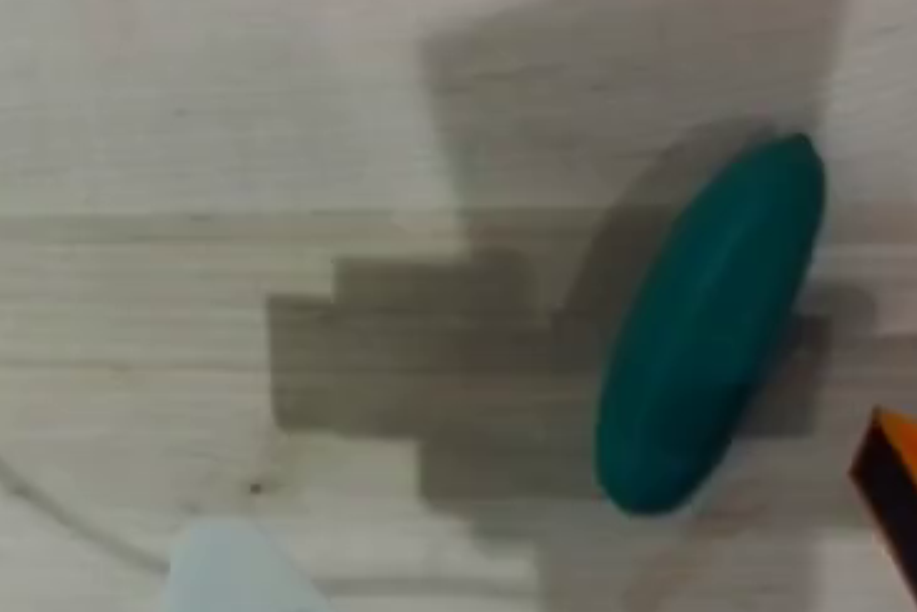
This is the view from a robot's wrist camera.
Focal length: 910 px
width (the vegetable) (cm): 3.3
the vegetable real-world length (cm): 8.9
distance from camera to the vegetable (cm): 18.7
